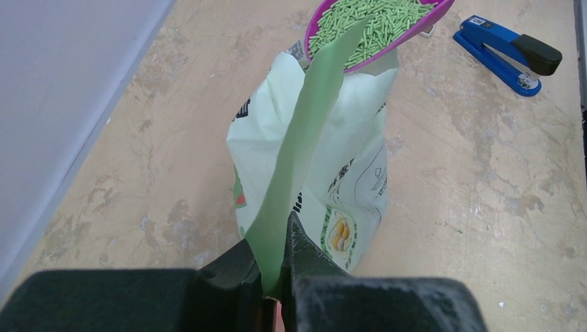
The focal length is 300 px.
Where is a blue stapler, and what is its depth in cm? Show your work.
Position in the image: (520, 59)
Endpoints: (463, 22), (543, 75)
Apparent span = sqrt((543 - 463)^2 + (75 - 22)^2) = 96 px
Actual span: about 13.9 cm
Distance = focal length * actual span / apparent span = 300 * 13.9 / 96 = 43.4 cm
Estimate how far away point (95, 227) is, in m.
0.415
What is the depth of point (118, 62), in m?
0.514
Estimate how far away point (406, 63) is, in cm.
47.6
